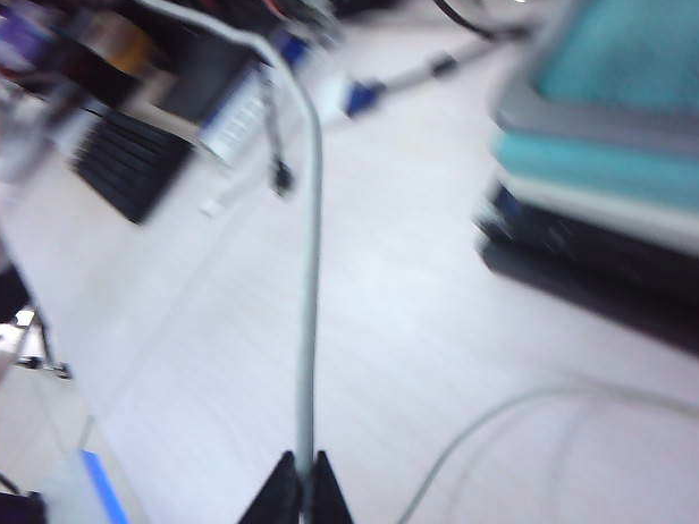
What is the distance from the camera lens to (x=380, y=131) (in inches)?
20.52

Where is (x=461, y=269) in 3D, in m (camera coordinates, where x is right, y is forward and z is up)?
(0.084, 0.384, -0.006)

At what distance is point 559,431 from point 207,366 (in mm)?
332

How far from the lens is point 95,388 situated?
60.1cm

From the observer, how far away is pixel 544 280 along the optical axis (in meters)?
0.32

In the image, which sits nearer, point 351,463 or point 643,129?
point 643,129

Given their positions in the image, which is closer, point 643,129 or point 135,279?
point 643,129

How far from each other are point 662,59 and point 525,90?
67 millimetres

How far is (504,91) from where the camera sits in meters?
0.30

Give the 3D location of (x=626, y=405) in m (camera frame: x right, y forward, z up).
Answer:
(0.151, 0.280, -0.078)

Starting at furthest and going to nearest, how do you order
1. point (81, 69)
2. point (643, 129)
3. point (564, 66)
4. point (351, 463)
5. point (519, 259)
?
point (81, 69), point (351, 463), point (519, 259), point (564, 66), point (643, 129)

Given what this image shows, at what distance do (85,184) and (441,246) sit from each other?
0.78 meters

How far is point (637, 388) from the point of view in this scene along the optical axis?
0.922 feet

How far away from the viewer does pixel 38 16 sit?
104.2 centimetres

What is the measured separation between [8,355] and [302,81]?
262.8 centimetres

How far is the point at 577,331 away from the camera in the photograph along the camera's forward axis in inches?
12.36

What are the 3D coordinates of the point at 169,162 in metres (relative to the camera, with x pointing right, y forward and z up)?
(-0.251, 0.728, 0.139)

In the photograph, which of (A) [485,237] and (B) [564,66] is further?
(A) [485,237]

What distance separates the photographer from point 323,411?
396 mm

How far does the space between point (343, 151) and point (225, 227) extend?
0.17 meters

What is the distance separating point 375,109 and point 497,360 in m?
0.31

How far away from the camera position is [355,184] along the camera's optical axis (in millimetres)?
505

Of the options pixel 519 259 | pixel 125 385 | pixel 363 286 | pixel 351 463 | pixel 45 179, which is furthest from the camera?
pixel 45 179
